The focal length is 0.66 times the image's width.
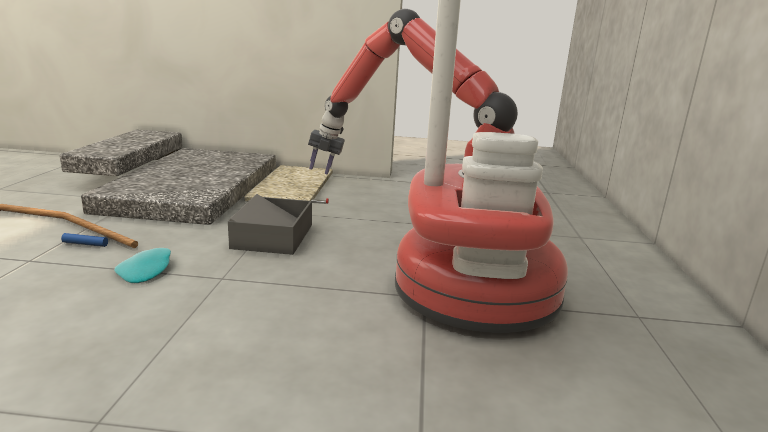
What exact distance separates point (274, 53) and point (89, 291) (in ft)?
4.961

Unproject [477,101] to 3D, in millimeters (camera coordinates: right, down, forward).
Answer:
(248, -304, 1365)

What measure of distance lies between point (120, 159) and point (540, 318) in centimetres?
179.7

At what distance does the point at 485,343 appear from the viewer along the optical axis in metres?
1.277

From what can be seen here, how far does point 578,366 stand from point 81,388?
42.67 inches

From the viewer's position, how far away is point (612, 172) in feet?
8.160

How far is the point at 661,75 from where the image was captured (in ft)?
6.718

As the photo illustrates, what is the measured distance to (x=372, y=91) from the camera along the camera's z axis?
99.55 inches

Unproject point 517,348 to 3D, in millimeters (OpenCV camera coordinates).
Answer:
(328, 326, 1264)

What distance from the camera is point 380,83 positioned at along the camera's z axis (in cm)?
251.2

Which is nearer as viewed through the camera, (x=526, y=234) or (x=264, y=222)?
(x=526, y=234)

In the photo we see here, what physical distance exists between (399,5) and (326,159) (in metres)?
0.826

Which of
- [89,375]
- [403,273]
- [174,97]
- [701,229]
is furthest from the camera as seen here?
[174,97]

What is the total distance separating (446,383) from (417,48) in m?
0.892

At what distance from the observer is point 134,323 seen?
127.5 cm

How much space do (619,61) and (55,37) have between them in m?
2.806

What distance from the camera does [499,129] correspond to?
136.1 centimetres

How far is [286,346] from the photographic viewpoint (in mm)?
1219

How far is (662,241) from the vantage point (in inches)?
75.82

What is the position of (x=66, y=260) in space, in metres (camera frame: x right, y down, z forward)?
(-0.975, 0.137, 1.578)

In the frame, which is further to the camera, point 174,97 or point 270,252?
point 174,97

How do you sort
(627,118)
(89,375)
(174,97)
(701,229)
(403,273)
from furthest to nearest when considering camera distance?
1. (174,97)
2. (627,118)
3. (701,229)
4. (403,273)
5. (89,375)

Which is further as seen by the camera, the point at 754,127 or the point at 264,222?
the point at 264,222
